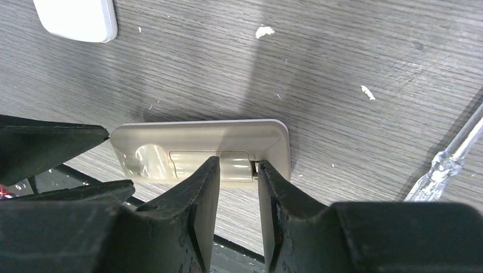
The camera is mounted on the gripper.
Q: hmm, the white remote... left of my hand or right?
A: left
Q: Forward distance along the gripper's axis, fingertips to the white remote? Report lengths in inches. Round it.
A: 3
